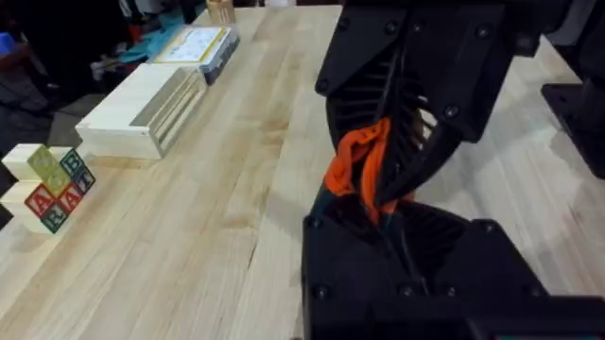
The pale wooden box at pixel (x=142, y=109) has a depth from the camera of 491 mm.
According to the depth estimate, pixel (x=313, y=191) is 421 mm from the camera.
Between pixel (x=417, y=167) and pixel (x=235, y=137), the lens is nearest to pixel (x=417, y=167).
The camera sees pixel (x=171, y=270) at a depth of 360 mm.
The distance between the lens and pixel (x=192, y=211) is 415 mm.
